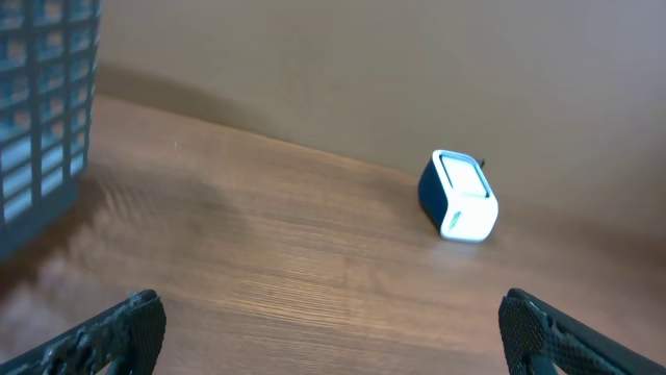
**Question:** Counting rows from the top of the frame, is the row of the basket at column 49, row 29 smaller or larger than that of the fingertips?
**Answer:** smaller

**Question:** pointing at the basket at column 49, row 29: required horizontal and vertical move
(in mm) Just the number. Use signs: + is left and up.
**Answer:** [+191, +69]

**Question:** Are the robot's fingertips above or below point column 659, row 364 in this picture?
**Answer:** above

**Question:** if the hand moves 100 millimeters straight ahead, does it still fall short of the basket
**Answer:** yep

